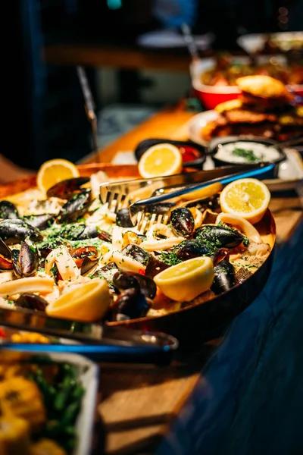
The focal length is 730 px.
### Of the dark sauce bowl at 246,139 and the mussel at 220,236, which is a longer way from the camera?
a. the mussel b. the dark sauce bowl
b.

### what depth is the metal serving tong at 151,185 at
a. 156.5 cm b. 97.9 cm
b.

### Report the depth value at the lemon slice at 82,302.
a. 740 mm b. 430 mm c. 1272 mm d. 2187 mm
a.

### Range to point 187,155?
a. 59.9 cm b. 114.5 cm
b.

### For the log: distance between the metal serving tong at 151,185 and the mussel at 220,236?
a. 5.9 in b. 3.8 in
a.

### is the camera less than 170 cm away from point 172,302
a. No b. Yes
b.

